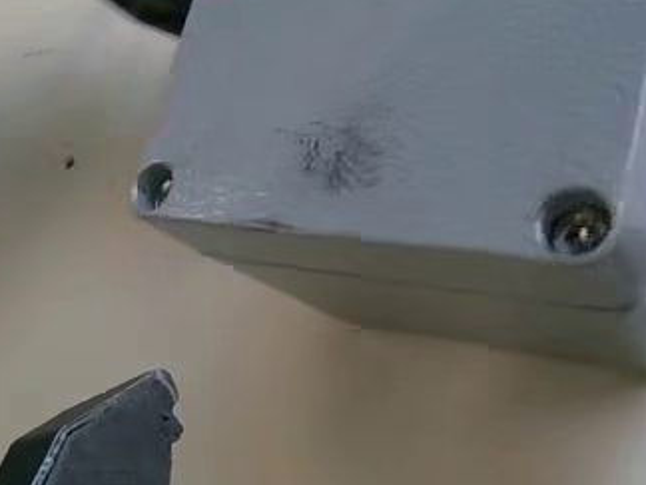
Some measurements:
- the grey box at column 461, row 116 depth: 0.096 m
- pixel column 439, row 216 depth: 0.093 m
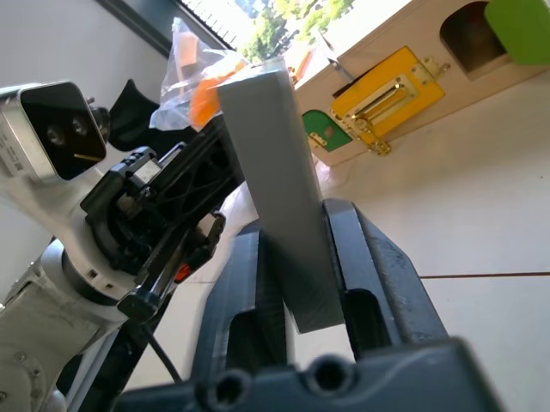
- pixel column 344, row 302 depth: 0.063 m
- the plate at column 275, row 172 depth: 0.082 m
